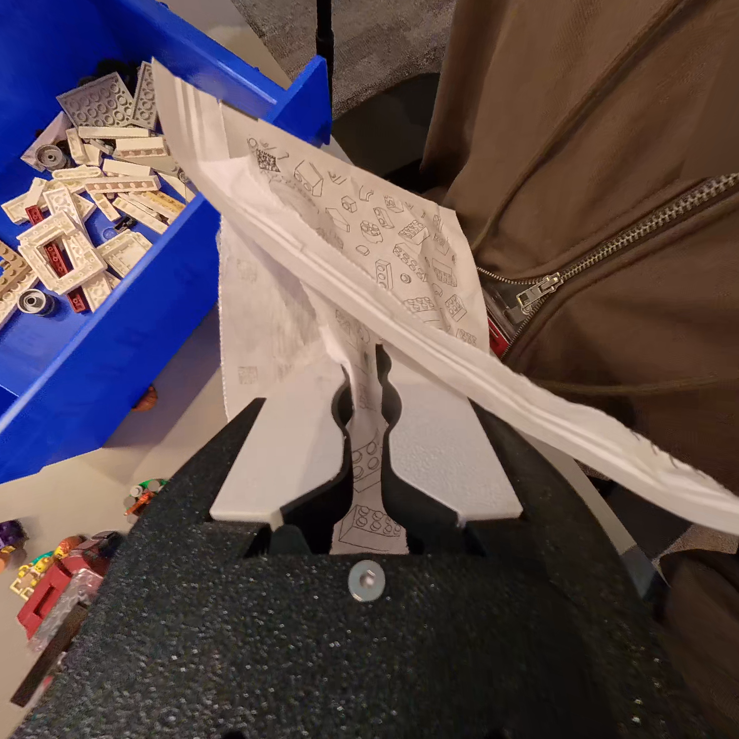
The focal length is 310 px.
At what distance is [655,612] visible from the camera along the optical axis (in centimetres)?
24.5

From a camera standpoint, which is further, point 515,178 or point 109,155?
point 109,155

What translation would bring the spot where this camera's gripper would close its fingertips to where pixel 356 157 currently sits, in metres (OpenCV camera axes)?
(-0.014, -0.236, 0.216)

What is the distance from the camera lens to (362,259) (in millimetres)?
173

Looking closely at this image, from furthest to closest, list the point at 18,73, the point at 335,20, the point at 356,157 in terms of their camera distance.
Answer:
the point at 335,20 → the point at 356,157 → the point at 18,73

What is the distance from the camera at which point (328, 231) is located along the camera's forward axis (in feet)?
0.510

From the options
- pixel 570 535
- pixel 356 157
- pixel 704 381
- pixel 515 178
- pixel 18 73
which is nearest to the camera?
pixel 570 535

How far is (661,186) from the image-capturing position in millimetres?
140

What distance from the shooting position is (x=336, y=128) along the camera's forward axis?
36.3 centimetres

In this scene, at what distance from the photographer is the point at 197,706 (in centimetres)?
3.8

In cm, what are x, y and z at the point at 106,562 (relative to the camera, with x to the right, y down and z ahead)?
(-16.3, 12.0, 19.2)

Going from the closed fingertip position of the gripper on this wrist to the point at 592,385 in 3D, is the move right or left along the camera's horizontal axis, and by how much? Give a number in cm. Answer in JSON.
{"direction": "right", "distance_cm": 15.5}

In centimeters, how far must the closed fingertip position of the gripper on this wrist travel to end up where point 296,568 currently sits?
10.3

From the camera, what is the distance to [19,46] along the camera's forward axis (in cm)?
21.2

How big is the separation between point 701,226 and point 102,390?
0.308m

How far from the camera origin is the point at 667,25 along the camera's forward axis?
0.116m

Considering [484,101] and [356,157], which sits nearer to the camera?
[484,101]

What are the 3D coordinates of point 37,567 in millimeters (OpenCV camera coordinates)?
(-207, 123, 193)

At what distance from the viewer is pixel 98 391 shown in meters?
0.174

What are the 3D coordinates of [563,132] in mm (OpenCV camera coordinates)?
(101, -123, 162)

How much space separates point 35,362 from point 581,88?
14.56 inches

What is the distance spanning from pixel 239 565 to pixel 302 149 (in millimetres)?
168

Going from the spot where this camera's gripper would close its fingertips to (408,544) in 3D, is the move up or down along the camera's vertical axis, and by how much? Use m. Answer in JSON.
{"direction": "down", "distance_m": 0.125}

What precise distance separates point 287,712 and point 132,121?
13.60 inches

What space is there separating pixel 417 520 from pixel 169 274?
174 millimetres

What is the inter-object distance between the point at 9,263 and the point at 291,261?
0.878 ft

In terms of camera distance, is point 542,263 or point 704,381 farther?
point 542,263
